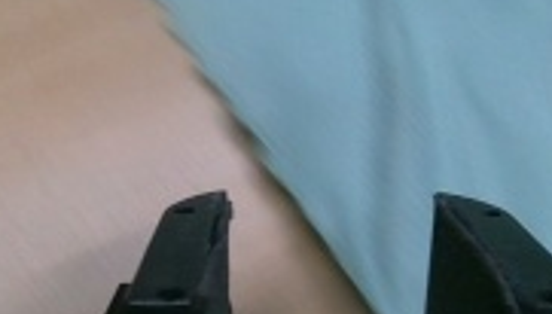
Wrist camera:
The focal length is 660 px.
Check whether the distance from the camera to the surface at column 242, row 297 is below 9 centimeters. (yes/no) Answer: no
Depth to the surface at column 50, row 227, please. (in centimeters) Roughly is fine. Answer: 12 centimeters
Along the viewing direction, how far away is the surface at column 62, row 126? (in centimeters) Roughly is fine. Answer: 13 centimeters
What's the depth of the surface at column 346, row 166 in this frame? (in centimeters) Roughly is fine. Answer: 14 centimeters
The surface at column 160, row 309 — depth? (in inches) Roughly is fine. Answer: 3 inches
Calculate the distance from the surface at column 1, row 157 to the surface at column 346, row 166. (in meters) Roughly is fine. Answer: 0.07 meters
